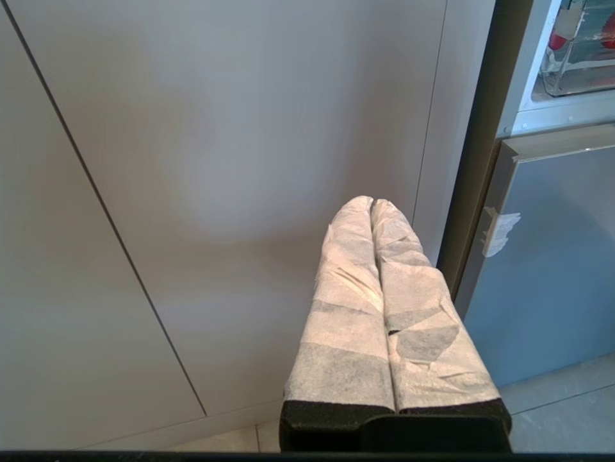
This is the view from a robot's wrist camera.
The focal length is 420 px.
(1) So which is further, pixel [561, 376] or pixel [180, 88]?
Solution: Pixel [561, 376] sits farther back.
(2) How far away from the viewer does pixel [109, 145] sit?
Solution: Pixel [109, 145] sits about 49.7 centimetres away.
(3) Pixel [156, 375]: less than 130 centimetres from camera? Reply YES or NO.
Solution: YES
(4) Estimate how far from the lens pixel [48, 339] is.
Solution: Approximately 68.8 centimetres.
(5) How far do you reckon pixel [147, 176] is from pixel [609, 363]?
Solution: Straight line: 134.2 centimetres.
(6) Estimate depth: pixel [147, 176].
Solution: Approximately 53.7 centimetres.
